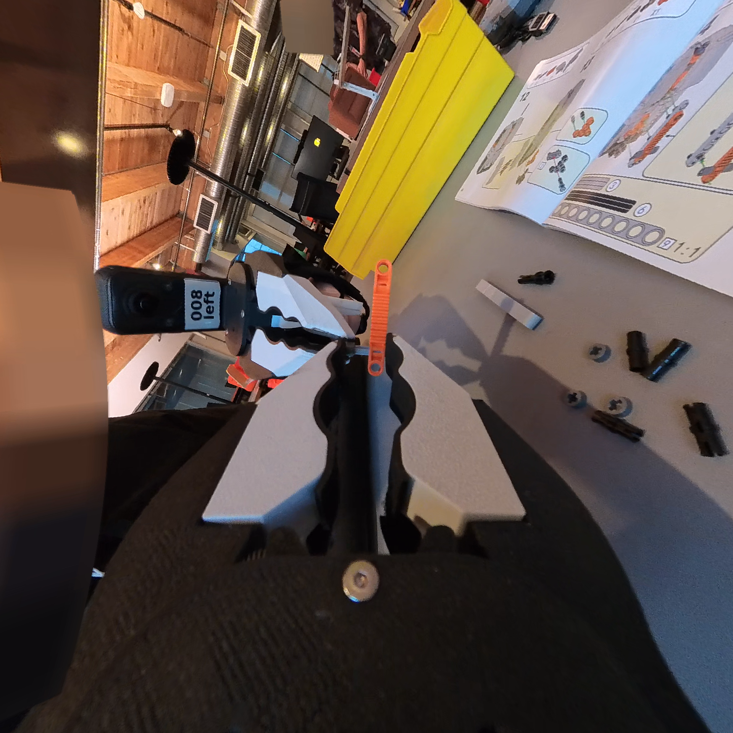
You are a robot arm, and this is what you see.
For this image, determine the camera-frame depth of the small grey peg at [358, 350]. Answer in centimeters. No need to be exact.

The depth is 15 centimeters.

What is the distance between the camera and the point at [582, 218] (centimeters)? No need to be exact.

Around 16 centimeters.

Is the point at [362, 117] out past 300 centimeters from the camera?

No

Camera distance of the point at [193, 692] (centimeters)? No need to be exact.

It's roughly 4 centimeters from the lens.

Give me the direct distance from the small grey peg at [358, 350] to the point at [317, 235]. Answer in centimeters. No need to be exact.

Just about 299 centimeters.

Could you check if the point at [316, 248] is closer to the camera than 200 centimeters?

No

